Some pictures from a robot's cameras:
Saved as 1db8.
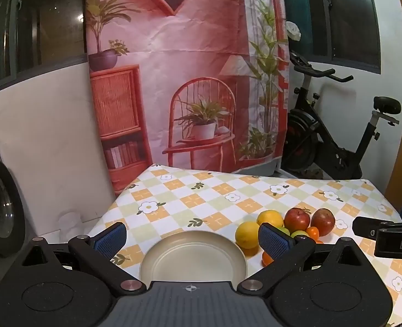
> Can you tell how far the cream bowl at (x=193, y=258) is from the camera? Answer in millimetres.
380
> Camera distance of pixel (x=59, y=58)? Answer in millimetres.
897
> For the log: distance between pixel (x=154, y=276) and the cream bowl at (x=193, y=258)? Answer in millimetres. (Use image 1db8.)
86
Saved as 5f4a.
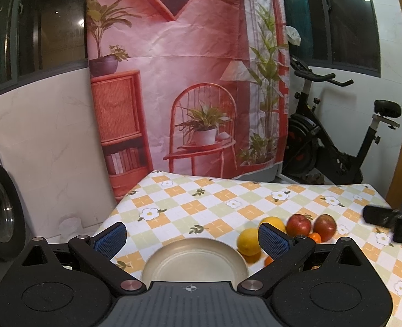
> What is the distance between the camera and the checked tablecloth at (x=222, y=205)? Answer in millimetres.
575
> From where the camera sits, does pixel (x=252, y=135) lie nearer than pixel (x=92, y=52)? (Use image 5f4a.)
nope
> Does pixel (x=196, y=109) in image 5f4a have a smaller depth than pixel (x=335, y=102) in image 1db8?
yep
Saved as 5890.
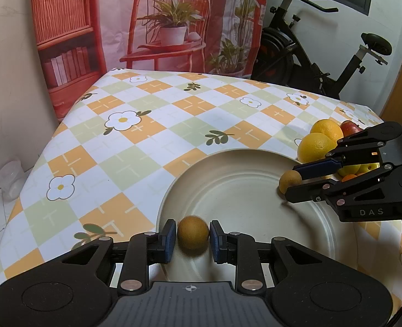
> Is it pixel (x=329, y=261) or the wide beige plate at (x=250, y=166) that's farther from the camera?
wide beige plate at (x=250, y=166)
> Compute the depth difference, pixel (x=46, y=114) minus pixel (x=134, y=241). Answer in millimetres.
659
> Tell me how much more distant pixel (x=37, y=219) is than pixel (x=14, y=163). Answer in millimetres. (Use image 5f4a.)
168
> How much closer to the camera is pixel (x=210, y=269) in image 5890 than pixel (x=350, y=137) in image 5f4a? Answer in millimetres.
1143
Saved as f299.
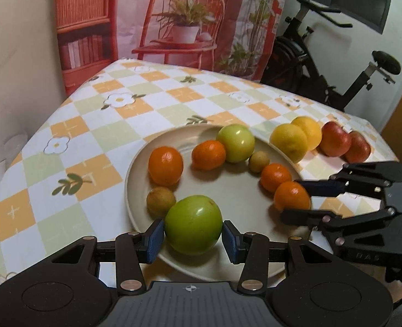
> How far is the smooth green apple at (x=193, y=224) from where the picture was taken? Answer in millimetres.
135
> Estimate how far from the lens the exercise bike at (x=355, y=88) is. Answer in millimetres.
916
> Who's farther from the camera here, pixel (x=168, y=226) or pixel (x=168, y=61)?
pixel (x=168, y=61)
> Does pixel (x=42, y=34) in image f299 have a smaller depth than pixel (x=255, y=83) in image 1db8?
yep
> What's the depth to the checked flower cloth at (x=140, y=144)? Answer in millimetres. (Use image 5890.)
259
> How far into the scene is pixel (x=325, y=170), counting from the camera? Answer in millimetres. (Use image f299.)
291
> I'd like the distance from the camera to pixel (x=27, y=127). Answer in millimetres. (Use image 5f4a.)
823
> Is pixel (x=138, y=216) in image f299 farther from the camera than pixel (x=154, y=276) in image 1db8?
nope
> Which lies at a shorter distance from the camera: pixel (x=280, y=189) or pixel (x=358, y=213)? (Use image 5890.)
pixel (x=358, y=213)
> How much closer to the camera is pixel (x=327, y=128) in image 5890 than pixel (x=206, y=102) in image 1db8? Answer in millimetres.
784
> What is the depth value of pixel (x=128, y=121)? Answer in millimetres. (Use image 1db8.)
861
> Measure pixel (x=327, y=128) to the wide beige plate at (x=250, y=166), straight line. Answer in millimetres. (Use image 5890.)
147
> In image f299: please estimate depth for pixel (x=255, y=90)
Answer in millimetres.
461
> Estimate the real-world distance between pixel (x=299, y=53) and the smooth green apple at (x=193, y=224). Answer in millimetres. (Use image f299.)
1409
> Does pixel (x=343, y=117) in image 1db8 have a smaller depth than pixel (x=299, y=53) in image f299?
nope
